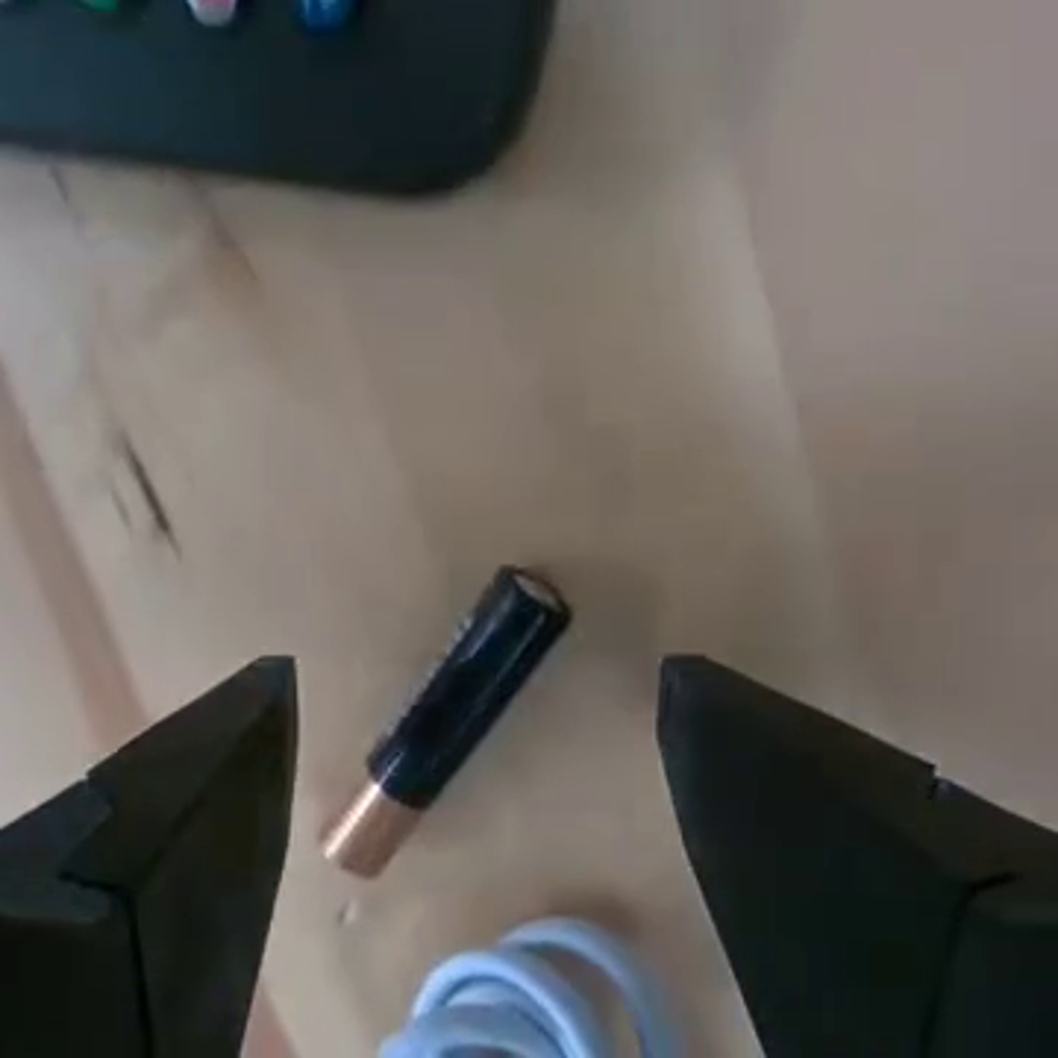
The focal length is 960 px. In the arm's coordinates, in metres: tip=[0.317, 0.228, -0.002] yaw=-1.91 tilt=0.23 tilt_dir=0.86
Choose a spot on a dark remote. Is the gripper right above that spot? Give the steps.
Dark remote: at (74, 72)
Spot straight below the gripper: (497, 693)
Gap right in the picture ≈ -0.043 m
Gap up in the picture ≈ 0.068 m
Picture right, in the arm's axes = (cos(yaw), sin(yaw)) = (cos(-1.91), sin(-1.91)) = (-0.333, -0.943)
Picture up, in the arm's axes = (-sin(yaw), cos(yaw)) = (0.943, -0.333)
Move = gap right × picture right + gap up × picture up = -0.043 × (-0.333, -0.943) + 0.068 × (0.943, -0.333) = (0.078, 0.018) m
New position = tip + move = (0.317, 0.228) + (0.078, 0.018) = (0.395, 0.246) m
Length of the move = √(0.078² + 0.018²) = 0.080 m
Lined up (within 0.02 m)? 0.080 ≥ 0.02, so no
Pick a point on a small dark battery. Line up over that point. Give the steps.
Small dark battery: at (445, 721)
Spot straight below the gripper: (497, 693)
Gap right in the picture ≈ -0.006 m
Gap up in the picture ≈ -0.004 m
Picture right, in the arm's axes = (cos(yaw), sin(yaw)) = (cos(-1.91), sin(-1.91)) = (-0.333, -0.943)
Picture up, in the arm's axes = (-sin(yaw), cos(yaw)) = (0.943, -0.333)
Move = gap right × picture right + gap up × picture up = -0.006 × (-0.333, -0.943) + (-0.004) × (0.943, -0.333) = (-0.002, 0.007) m
New position = tip + move = (0.317, 0.228) + (-0.002, 0.007) = (0.315, 0.235) m
Length of the move = √((-0.002)² + 0.007²) = 0.007 m
Already lined up (within 0.02 m)? 0.007 < 0.02, so yes
